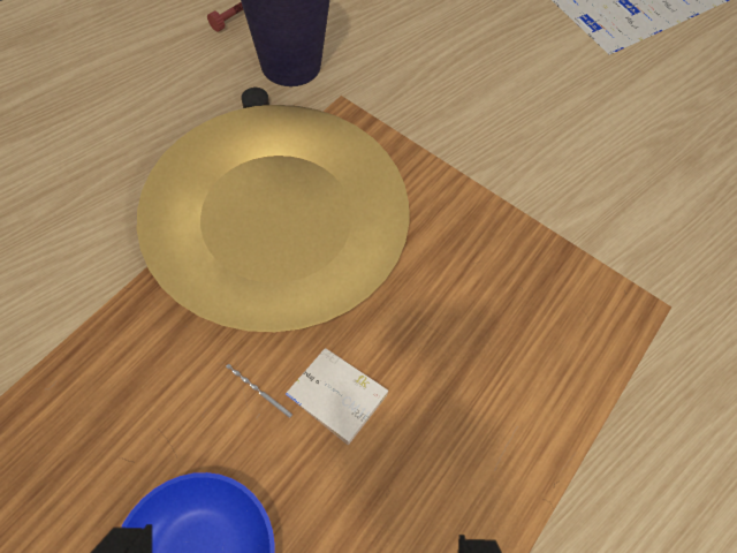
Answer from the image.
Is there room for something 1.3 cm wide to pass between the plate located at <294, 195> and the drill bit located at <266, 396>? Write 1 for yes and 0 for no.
1

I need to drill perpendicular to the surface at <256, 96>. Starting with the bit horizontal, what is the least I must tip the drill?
Approx. 90°.

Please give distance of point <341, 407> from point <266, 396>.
Approx. 5.7 cm.

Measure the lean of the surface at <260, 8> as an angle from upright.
Approx. 7°.

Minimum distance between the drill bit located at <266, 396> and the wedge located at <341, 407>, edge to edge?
Approx. 0.8 cm.

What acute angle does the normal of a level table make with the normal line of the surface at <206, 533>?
Approx. 0°.

